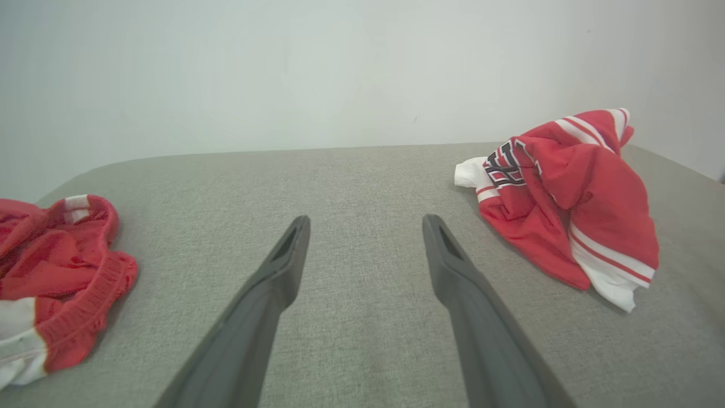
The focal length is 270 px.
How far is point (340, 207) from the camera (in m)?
0.29
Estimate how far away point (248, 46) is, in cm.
50.7
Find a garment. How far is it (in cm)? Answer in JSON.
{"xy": [572, 198], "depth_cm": 21.6}
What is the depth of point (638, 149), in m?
0.51
